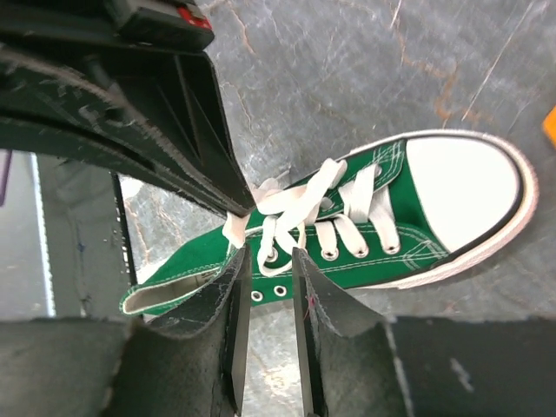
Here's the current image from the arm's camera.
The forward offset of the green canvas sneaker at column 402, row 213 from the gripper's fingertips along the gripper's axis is 3.9 cm.
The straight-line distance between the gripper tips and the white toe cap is 11.4 cm.
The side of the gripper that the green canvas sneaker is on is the right.
